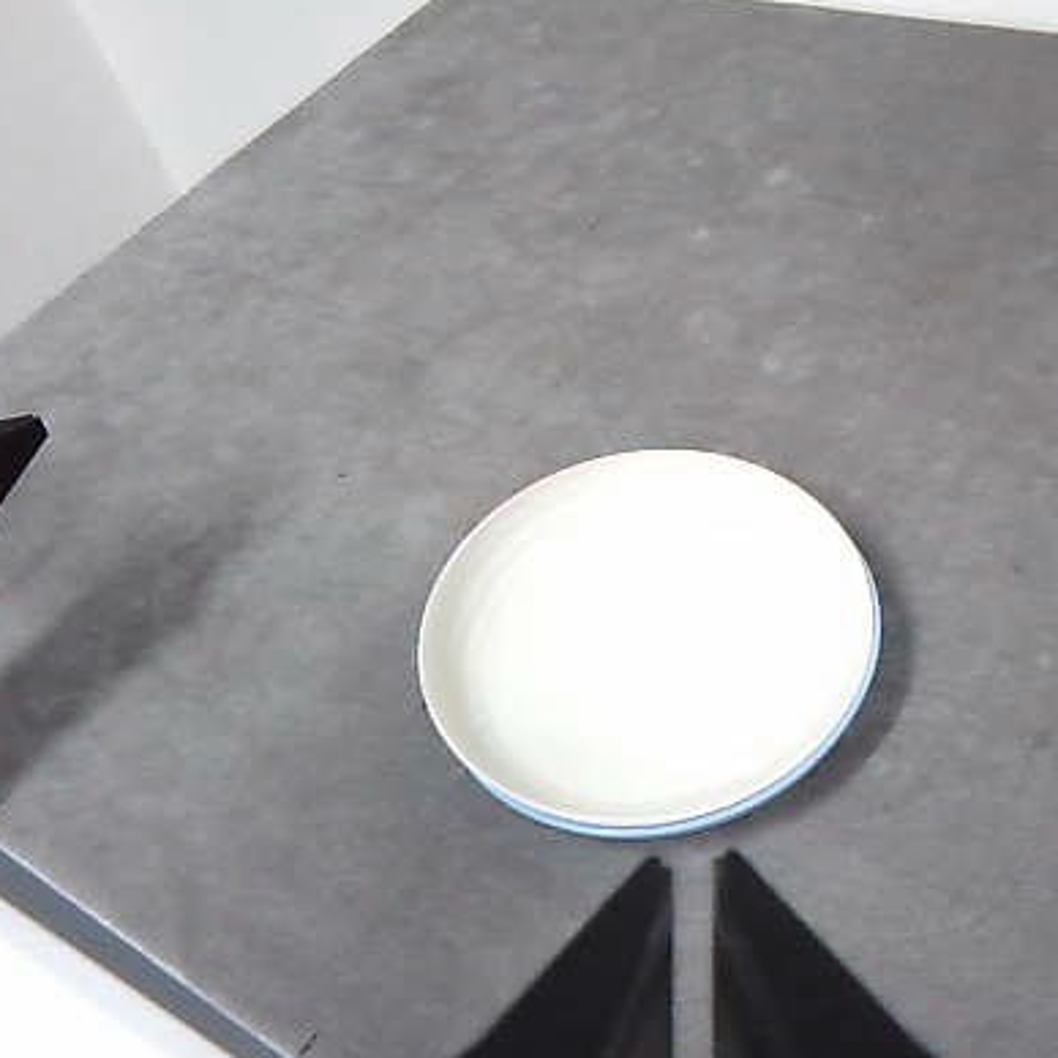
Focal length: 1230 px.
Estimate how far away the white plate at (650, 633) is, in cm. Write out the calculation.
Physical span ≈ 20.0 cm
Opposite edges: (495, 795), (800, 490)
Span in the image = √((800 - 495)² + (795 - 490)²) = 431 px
Depth = focal length × physical span / span in the image = 1230 × 20.0 / 431 = 57.1 cm
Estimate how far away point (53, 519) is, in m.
0.704
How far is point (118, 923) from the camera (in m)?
0.532
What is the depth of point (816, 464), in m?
0.624
